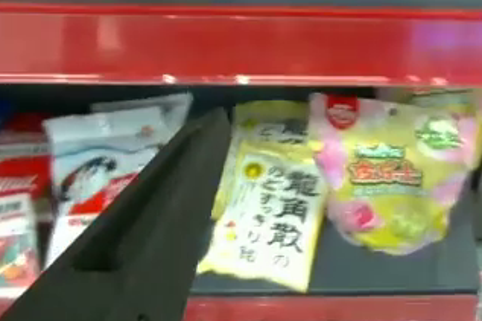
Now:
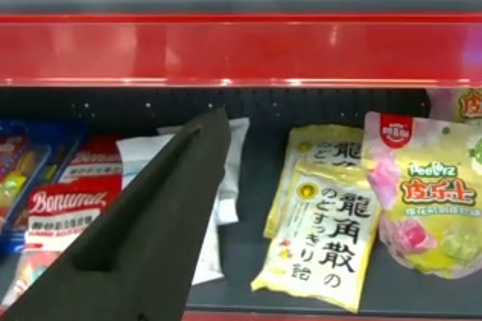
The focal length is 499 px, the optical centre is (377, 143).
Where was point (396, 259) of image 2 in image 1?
[344, 237]
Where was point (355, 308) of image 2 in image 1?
[304, 287]
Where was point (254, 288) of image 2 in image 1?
[200, 271]
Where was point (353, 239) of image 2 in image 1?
[301, 219]
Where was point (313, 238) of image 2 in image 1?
[260, 218]
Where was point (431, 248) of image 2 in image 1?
[378, 227]
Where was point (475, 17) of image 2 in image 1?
[417, 14]
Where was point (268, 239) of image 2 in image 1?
[213, 221]
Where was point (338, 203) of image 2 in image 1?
[285, 182]
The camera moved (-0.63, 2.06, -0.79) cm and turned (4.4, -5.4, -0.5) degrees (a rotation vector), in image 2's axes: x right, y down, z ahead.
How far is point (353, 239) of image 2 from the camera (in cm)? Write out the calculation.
Match in image 1: (301, 219)
Lens distortion: small
Corrected for the turn = (301, 219) rotated by (-4.4, 5.4, 0.5) degrees = (347, 257)
Shift in y = 257 - 239 = 18 px
Pixels from centre = 257 - 143 = 114 px
Depth = (focal length * move down - pixels from centre * move ahead) / shift = (499 * 2.06 - 114 * (-0.79)) / 18 = (1027.94 - (-90.06)) / 18 = 1118 / 18 = 62.1 cm
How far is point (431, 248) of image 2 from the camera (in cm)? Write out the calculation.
Match in image 1: (378, 227)
Lens distortion: small
Corrected for the turn = (378, 227) rotated by (-4.4, 5.4, 0.5) degrees = (425, 268)
Shift in y = 268 - 248 = 20 px
Pixels from centre = 268 - 143 = 125 px
Depth = (focal length * move down - pixels from centre * move ahead) / shift = (499 * 2.06 - 125 * (-0.79)) / 20 = (1027.94 - (-98.75)) / 20 = 1126.69 / 20 = 56.3 cm
